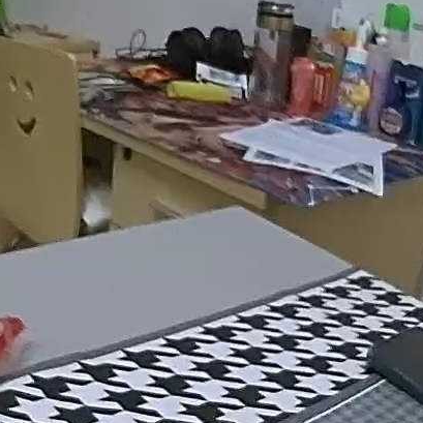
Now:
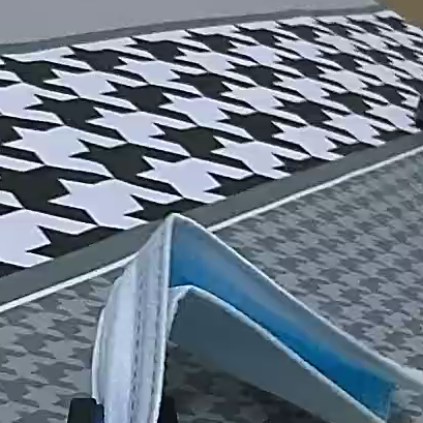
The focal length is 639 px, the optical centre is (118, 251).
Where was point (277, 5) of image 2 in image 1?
[267, 291]
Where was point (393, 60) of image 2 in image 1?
[356, 319]
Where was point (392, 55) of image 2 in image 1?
[356, 314]
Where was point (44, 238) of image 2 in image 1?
out of view
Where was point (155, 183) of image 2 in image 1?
out of view
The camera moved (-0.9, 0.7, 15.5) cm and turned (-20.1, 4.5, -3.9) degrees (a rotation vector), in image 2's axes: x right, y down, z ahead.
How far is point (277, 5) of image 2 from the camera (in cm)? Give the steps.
Same point in image 1: (267, 291)
Lens distortion: too large to triangulate
Depth: about 37.3 cm
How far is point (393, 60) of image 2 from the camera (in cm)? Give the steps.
Same point in image 1: (356, 319)
Lens distortion: too large to triangulate
Depth: about 35.5 cm
